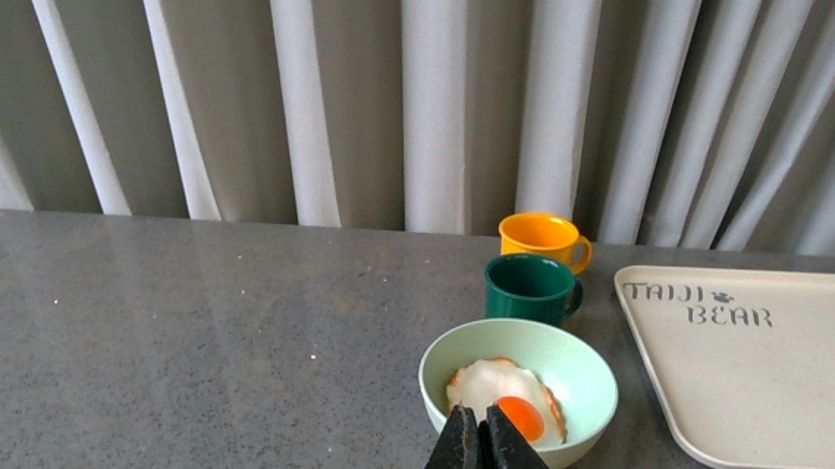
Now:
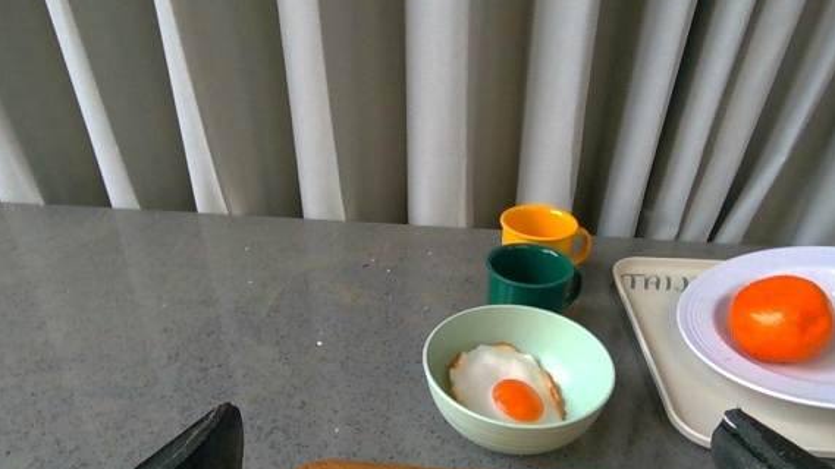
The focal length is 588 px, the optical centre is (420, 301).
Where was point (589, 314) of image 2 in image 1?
[589, 325]
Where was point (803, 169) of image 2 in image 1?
[807, 175]
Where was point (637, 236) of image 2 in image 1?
[639, 243]
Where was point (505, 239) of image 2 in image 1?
[504, 249]
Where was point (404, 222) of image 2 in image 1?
[401, 228]
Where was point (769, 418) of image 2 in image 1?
[775, 435]
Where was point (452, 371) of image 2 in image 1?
[449, 388]
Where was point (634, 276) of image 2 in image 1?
[636, 285]
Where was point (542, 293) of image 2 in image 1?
[541, 306]
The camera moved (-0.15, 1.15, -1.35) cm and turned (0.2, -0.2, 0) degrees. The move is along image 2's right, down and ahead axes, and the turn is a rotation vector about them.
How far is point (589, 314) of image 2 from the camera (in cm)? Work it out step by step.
Match in image 1: (589, 325)
Lens distortion: small
With the camera's turn undone = (589, 325) rotated by (-0.2, 0.2, 0) degrees = (591, 327)
Parallax in y = 327 − 314 = 13 px
Pixels from centre = 327 − 301 = 26 px
Depth = (focal length × move down − pixels from centre × move ahead) ÷ parallax = (588 × 1.15 − 26 × (-1.35)) ÷ 13 = (676.2 − (-35.1)) ÷ 13 = 711.3 ÷ 13 = 54.7 cm
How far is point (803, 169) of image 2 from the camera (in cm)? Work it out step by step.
Match in image 1: (807, 175)
Lens distortion: small
With the camera's turn undone = (807, 175) rotated by (-0.2, 0.2, 0) degrees = (810, 177)
Parallax in y = 177 − 169 = 8 px, too small to triangulate
Depth ≈ 64.9 cm
